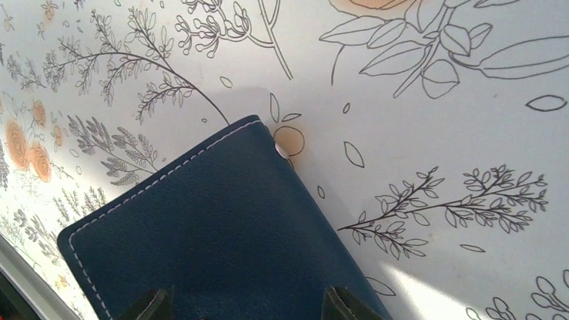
**Question:** On a slide of this picture viewed from its printed side, which way from the wallet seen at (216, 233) is the orange rose seen at (17, 142), left or right?
**Answer:** left

**Question:** If the wallet and the orange rose seen at (17, 142) swapped places, which one would move rightward in the picture, the orange rose seen at (17, 142) or the wallet?
**Answer:** the orange rose

**Question:** Does the orange rose seen at (17, 142) fail to be nearer the lens than the wallet?
**Answer:** yes

